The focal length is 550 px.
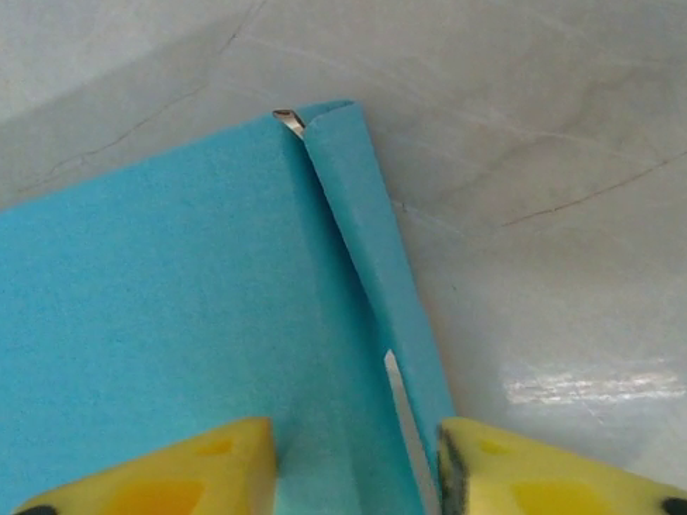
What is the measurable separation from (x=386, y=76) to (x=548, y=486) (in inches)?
3.09

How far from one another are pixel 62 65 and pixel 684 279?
15.0 centimetres

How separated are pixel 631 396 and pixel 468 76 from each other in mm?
75

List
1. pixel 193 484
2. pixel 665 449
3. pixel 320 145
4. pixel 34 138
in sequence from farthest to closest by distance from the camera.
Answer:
1. pixel 34 138
2. pixel 665 449
3. pixel 320 145
4. pixel 193 484

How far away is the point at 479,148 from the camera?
109mm

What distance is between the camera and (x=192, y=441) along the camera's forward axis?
83 millimetres

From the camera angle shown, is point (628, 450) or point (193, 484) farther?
point (628, 450)

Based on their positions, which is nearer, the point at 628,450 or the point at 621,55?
the point at 621,55

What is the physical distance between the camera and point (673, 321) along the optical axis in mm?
108

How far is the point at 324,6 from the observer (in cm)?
10.9

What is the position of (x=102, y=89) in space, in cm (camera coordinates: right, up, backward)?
(-6.0, 4.2, -13.6)

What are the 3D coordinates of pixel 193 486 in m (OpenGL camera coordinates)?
(-0.019, -0.029, -0.071)

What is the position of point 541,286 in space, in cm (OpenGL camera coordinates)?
(4.1, -0.6, -11.5)

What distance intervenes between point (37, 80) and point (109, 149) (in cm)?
2.7

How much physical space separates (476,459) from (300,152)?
5.6cm

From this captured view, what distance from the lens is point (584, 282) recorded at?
0.364 feet

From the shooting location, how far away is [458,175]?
11.2cm

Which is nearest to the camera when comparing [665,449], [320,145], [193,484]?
[193,484]

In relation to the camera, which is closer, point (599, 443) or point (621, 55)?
point (621, 55)

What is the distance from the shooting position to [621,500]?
65 millimetres

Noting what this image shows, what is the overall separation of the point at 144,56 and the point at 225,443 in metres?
0.093

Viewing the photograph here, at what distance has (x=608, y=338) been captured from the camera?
114 mm

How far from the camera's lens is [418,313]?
0.120 meters
